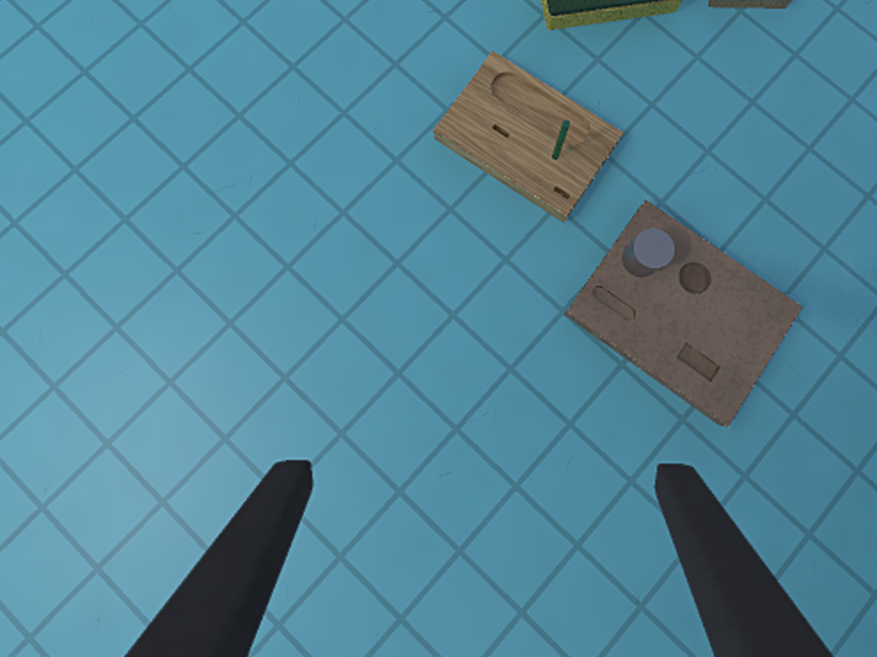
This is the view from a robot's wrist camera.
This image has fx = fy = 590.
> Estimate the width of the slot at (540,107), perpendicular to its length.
2.6 cm
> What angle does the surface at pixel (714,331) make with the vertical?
90°
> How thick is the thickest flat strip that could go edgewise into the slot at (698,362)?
1.3 cm
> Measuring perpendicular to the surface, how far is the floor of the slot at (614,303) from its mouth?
0.4 cm
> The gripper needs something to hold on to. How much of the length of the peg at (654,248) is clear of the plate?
3.4 cm
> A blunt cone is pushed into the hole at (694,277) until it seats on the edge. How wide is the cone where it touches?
2.4 cm
